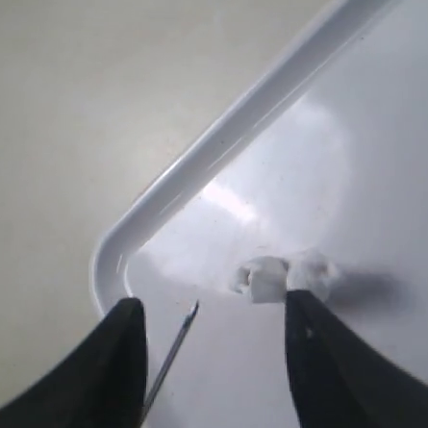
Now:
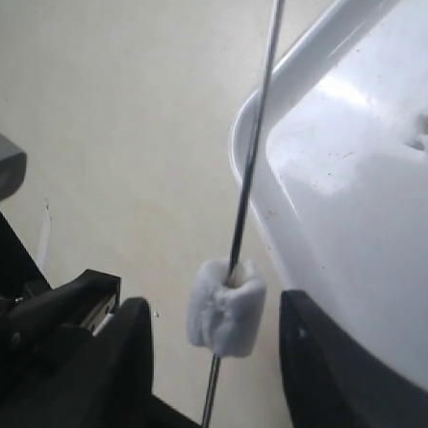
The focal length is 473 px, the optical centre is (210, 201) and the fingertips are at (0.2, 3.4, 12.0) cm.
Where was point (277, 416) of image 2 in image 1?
out of view
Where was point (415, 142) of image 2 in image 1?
[237, 290]
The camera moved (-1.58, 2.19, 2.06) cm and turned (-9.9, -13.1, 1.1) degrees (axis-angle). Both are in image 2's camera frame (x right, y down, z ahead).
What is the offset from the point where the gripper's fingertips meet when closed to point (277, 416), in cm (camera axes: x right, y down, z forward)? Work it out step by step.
Match in image 1: out of view, so can't triangulate
Depth by eye ≈ 24.7 cm
Right of the camera = (x − centre x) × depth / focal length = (277 − 210) × 24.7 / 473 = 3.5 cm
Down from the camera = (y − centre y) × depth / focal length = (416 − 201) × 24.7 / 473 = 11.2 cm
Offset = (right, down, depth) − fingertips = (3.5, 11.2, 24.7) − (0.2, 3.4, 12.0) = (3.3, 7.8, 12.7) cm
Between the fingers? no
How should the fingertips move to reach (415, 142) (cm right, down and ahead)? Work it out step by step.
Match in image 1: (237, 290)
Lens distortion: small
Without the rotation = (237, 290) rotated by (9.9, 13.1, -1.1) degrees = (349, 207)
Disparity in x = 349 − 415 = -66 px
Pixels from centre = 349 − 210 = 139 px
Depth = (focal length × move right − pixels from centre × move ahead) / disparity = (473 × (-1.58) − 139 × 2.06) / (-66) = (-747.34 − 286.34) / (-66) = -1033.68 / (-66) = 15.7 cm
Right of the camera = (x − centre x) × depth / focal length = (415 − 210) × 15.7 / 473 = 6.8 cm
Down from the camera = (y − centre y) × depth / focal length = (142 − 201) × 15.7 / 473 = -2.0 cm
Offset = (right, down, depth) − fingertips = (6.8, -2.0, 15.7) − (0.2, 3.4, 12.0) = (6.6, -5.4, 3.7) cm
Between the fingers? no
